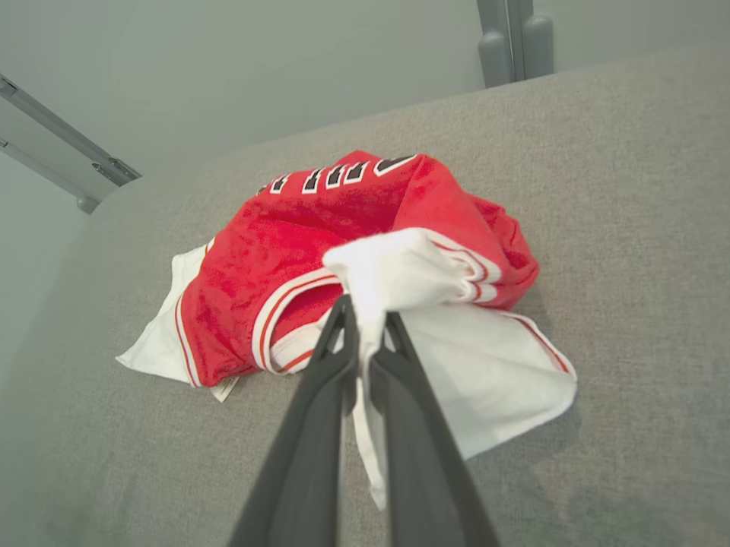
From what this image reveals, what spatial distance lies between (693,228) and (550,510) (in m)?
0.173

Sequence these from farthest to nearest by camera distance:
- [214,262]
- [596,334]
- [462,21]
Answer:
[462,21], [214,262], [596,334]

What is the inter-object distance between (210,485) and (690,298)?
323mm

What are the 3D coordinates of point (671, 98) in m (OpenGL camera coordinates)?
(0.215, 0.123, -0.261)

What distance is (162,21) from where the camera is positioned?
61.6cm

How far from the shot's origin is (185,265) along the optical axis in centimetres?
37.0

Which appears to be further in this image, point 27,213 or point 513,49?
point 27,213

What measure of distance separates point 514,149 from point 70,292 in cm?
56.3

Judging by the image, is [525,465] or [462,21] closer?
[525,465]

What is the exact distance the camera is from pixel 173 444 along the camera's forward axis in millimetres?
295

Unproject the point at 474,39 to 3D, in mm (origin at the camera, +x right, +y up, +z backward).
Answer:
(169, 363, -577)

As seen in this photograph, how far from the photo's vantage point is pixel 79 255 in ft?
1.716

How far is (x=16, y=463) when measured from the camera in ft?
1.271

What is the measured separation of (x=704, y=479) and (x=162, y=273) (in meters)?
0.450

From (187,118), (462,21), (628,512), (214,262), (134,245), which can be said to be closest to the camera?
(628,512)

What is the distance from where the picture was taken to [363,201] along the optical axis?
0.203 m

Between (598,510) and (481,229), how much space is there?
0.478ft

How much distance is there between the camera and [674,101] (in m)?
0.259

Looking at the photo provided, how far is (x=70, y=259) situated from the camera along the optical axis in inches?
20.98

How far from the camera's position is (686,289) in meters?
0.200

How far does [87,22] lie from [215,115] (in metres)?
0.265

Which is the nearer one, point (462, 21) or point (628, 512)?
point (628, 512)

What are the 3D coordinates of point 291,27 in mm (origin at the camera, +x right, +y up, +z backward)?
(-119, 401, -596)
